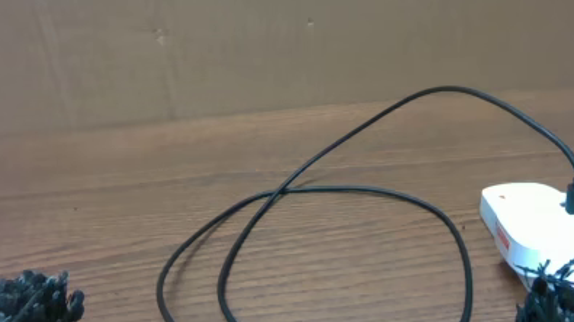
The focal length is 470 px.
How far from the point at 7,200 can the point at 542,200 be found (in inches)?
20.11

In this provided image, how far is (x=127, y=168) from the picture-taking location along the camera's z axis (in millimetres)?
542

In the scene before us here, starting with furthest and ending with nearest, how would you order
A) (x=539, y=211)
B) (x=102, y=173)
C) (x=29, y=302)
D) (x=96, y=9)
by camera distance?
(x=96, y=9), (x=102, y=173), (x=539, y=211), (x=29, y=302)

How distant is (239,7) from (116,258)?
32.9 cm

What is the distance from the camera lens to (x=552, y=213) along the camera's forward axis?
0.996 ft

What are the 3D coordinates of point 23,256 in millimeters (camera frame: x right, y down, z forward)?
(-231, 83, 426)

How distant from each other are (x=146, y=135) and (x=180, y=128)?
4.5 cm

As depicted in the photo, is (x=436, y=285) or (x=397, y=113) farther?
(x=397, y=113)

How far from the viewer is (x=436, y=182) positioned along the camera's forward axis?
447 mm

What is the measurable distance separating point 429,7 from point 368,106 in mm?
144

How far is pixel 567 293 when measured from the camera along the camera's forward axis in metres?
0.084

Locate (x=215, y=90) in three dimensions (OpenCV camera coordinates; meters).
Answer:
(-0.095, -0.095, 0.627)

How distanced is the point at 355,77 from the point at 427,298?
0.348 metres

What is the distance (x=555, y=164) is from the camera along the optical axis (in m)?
0.447

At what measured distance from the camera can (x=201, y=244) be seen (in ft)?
1.345

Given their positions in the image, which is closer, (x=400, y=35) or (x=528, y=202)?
(x=528, y=202)

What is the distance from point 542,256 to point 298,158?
10.79 inches

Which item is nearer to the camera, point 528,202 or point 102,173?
point 528,202

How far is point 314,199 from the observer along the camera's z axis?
44.8cm

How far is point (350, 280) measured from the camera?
35.4 cm

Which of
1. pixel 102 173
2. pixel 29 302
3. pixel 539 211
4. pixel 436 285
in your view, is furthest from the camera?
pixel 102 173

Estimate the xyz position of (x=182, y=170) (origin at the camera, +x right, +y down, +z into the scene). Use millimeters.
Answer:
(-114, 9, 524)

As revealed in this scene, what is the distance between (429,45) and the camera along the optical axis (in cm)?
58.7
